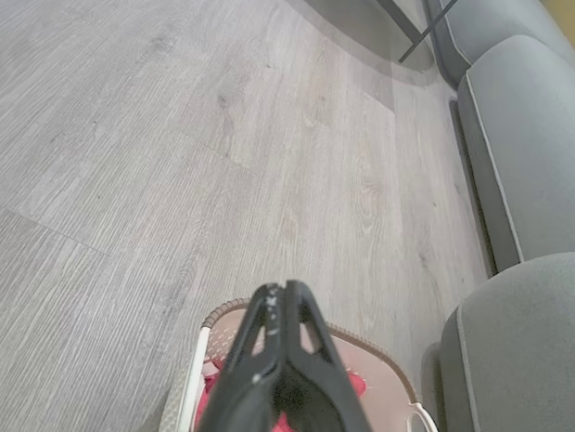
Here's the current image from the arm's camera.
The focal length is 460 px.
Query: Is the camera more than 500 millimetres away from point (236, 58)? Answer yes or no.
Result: Yes.
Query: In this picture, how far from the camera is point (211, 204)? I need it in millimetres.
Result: 758 millimetres.
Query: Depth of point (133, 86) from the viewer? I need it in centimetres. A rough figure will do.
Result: 82 centimetres.
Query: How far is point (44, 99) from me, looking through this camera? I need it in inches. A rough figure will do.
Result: 28 inches.
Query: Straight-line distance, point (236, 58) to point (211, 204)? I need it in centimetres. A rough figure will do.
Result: 47 centimetres.
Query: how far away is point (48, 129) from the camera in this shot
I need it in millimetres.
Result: 673 millimetres.
